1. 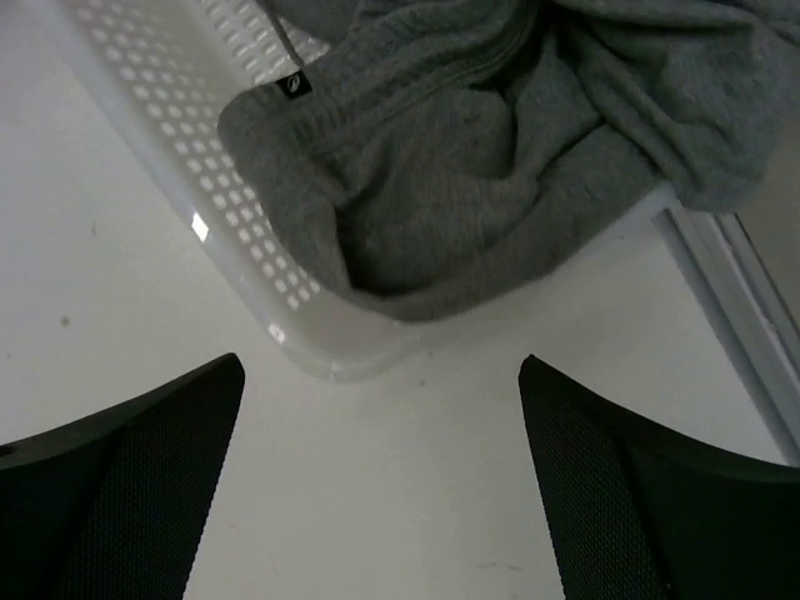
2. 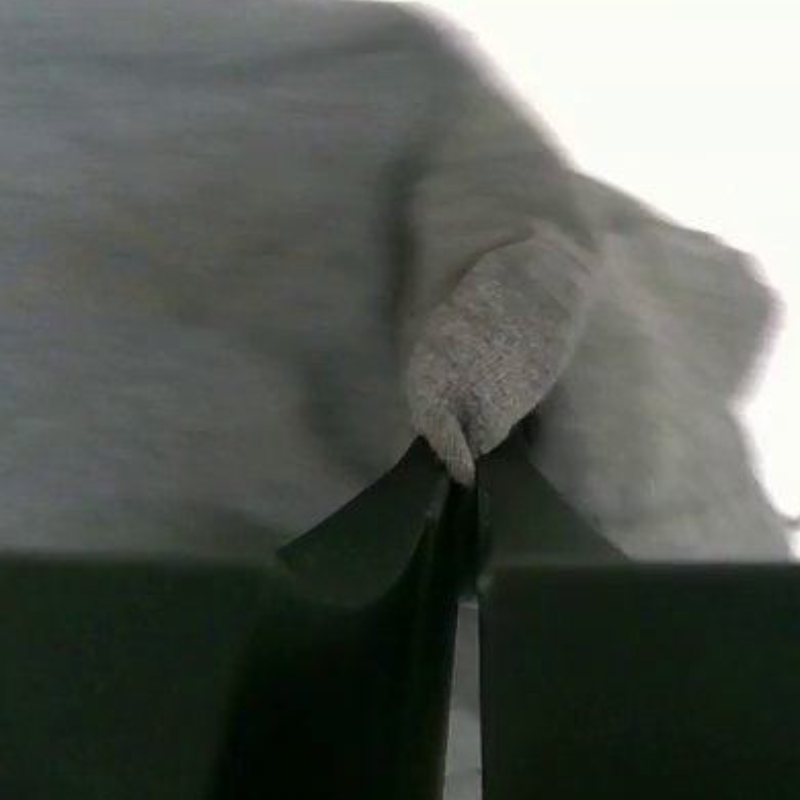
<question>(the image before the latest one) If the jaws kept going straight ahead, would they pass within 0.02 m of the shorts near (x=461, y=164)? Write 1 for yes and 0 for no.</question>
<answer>0</answer>
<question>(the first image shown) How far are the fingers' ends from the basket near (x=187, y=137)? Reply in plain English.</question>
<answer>Roughly 0.168 m.</answer>
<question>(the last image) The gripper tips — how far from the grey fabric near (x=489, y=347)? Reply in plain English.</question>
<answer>0.024 m in a straight line.</answer>
